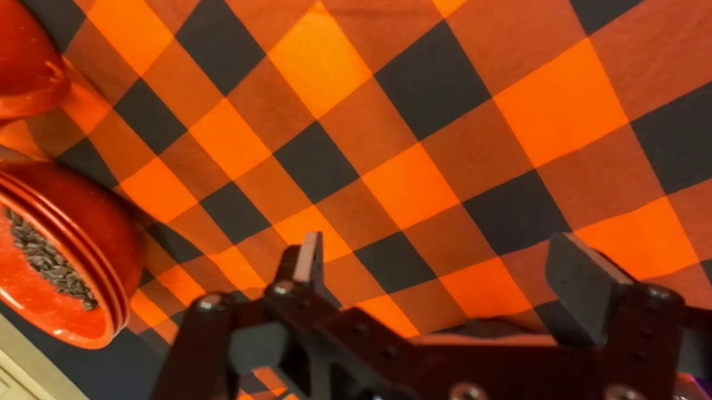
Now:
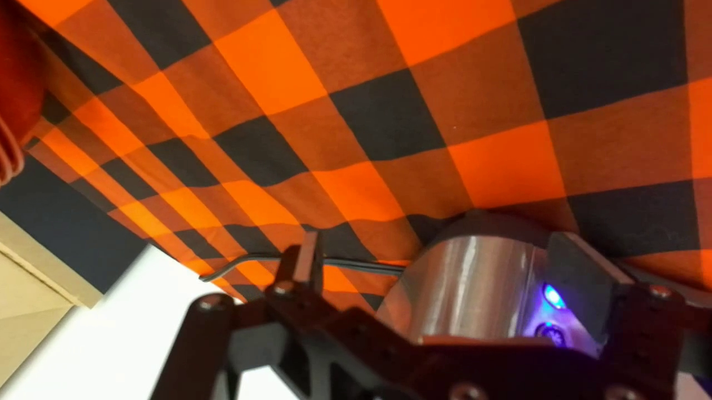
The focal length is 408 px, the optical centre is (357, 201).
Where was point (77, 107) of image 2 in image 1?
[163, 274]
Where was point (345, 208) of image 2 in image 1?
hidden
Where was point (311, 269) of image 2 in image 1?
on the gripper
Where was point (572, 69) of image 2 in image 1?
[503, 230]
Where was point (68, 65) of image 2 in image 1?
[164, 246]
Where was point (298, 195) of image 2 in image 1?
hidden
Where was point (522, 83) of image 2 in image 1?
[476, 239]
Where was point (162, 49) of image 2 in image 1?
[237, 232]
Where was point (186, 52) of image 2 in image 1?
[254, 233]
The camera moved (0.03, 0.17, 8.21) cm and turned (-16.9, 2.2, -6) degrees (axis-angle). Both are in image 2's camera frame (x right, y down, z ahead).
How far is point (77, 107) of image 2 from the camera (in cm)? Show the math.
In image 1: (163, 274)
Lens distortion: small
Without the rotation = (163, 274) rotated by (16.9, -2.2, 6) degrees = (143, 131)
Shift in x = 143 - 77 = 66 px
Pixels from centre = 143 - 357 = -214 px
Depth = (focal length * move right - pixels from centre * move ahead) / shift = (408 * 0.03 - (-214) * 8.21) / 66 = (12.24 - (-1756.94)) / 66 = 1769.18 / 66 = 26.8 cm
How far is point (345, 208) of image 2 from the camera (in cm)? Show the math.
In image 1: hidden, so can't triangulate
Depth by eye ≈ 23.6 cm
